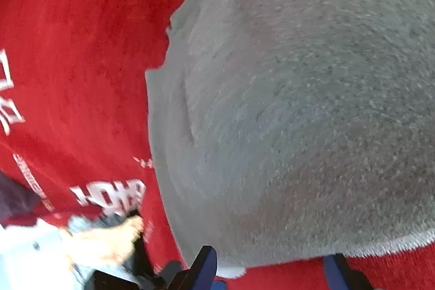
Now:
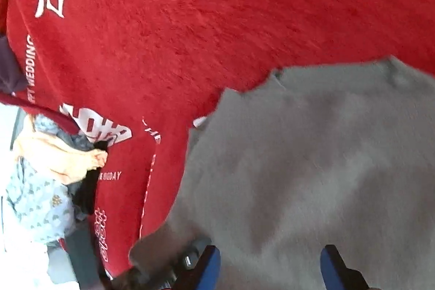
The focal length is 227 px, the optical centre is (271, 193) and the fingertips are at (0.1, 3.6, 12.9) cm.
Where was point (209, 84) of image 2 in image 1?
[139, 79]
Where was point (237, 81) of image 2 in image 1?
[154, 59]
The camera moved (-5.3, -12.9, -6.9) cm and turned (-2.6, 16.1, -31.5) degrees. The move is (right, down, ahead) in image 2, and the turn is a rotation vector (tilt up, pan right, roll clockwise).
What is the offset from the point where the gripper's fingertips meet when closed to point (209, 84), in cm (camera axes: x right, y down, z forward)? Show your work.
Same point in image 1: (139, 79)
Lens distortion: too large to triangulate
Depth ≈ 28.1 cm
Right of the camera ≈ -8.6 cm
Down from the camera ≈ -15.2 cm
Offset = (right, down, depth) − fingertips = (-8.6, -15.2, 28.1) − (0.1, 3.6, 12.9) = (-8.7, -18.8, 15.2) cm
Between the fingers? no
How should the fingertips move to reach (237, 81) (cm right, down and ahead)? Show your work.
Same point in image 1: (154, 59)
Lens distortion: too large to triangulate
Depth ≈ 27.0 cm
Right of the camera ≈ -4.4 cm
Down from the camera ≈ -14.7 cm
Offset = (right, down, depth) − fingertips = (-4.4, -14.7, 27.0) − (0.1, 3.6, 12.9) = (-4.5, -18.3, 14.1) cm
Between the fingers? no
